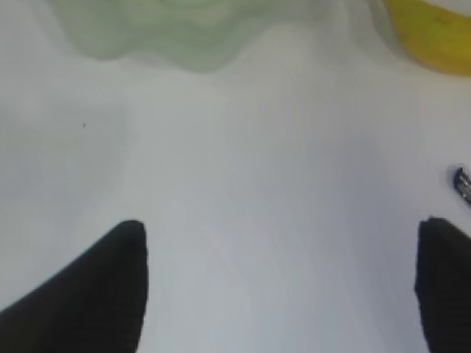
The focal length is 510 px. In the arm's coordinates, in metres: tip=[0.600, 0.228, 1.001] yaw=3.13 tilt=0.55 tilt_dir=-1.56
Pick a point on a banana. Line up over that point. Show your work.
Banana: at (452, 42)
Spot straight below the gripper: (283, 236)
Gap right in the picture ≈ 0.109 m
Gap up in the picture ≈ 0.124 m
Picture right, in the arm's axes = (cos(yaw), sin(yaw)) = (cos(3.13), sin(3.13)) = (-1.000, 0.012)
Picture up, in the arm's axes = (-sin(yaw), cos(yaw)) = (-0.012, -1.000)
Move = gap right × picture right + gap up × picture up = 0.109 × (-1.000, 0.012) + 0.124 × (-0.012, -1.000) = (-0.110, -0.123) m
New position = tip + move = (0.600, 0.228) + (-0.110, -0.123) = (0.490, 0.105) m
Length of the move = √((-0.110)² + (-0.123)²) = 0.165 m
Lined up already (within 0.02 m)? 0.165 ≥ 0.02, so no
